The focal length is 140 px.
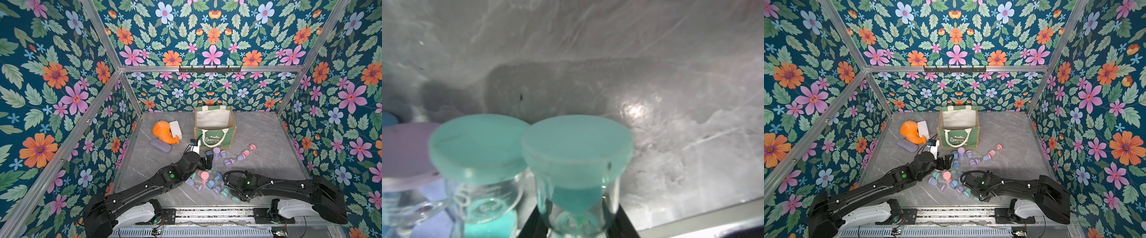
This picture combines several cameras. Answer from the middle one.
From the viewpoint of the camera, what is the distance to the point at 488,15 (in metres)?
0.073

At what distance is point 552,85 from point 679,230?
5.23 inches

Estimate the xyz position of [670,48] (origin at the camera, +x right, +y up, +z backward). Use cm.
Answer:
(4.8, 3.2, -7.1)

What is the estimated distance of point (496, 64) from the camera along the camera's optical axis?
0.080m

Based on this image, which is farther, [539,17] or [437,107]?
[437,107]

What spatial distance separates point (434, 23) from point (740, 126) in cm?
17.4

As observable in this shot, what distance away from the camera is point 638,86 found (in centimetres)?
7.8

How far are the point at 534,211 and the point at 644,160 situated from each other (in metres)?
0.069

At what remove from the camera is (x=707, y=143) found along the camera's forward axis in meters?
0.085

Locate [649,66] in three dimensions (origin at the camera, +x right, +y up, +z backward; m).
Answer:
(0.039, 0.025, -0.075)

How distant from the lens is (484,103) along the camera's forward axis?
0.290ft

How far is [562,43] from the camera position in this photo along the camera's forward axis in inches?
2.93

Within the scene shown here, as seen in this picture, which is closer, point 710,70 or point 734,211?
point 710,70

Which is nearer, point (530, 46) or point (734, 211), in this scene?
point (530, 46)

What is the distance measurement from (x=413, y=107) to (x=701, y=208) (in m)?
0.204

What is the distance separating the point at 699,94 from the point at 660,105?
0.019 meters

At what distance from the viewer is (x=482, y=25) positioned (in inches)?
2.94

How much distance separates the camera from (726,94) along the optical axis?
7.6cm

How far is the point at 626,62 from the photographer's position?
75 mm

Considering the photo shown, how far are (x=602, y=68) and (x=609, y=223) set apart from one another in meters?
0.070

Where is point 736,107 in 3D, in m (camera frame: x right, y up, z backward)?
(0.087, 0.006, -0.077)
